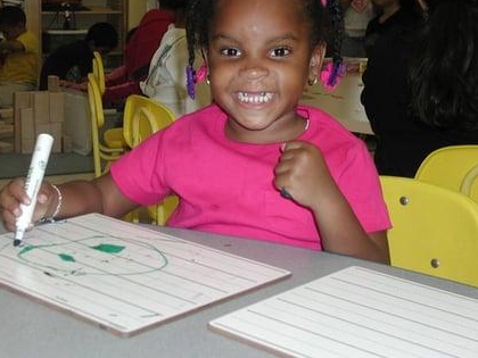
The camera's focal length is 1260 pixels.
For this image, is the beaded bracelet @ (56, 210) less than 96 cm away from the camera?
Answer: no
